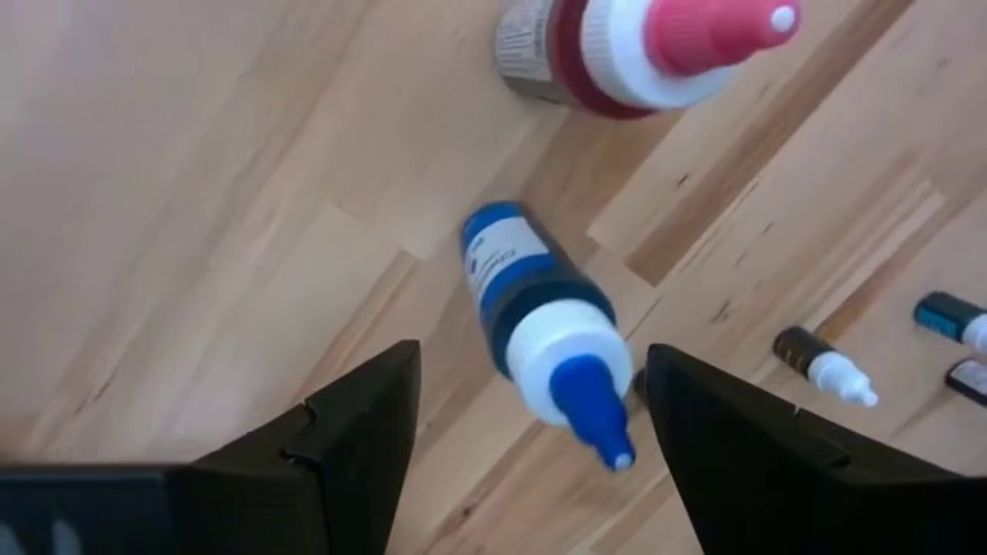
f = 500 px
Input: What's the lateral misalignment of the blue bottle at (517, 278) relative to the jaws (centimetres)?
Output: 0.5 cm to the left
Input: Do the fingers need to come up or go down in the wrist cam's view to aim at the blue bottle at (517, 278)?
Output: Up
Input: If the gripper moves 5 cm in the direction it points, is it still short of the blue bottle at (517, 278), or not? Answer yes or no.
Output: No
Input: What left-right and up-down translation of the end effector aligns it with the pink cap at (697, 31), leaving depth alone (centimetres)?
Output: 2.0 cm to the right and 6.5 cm up
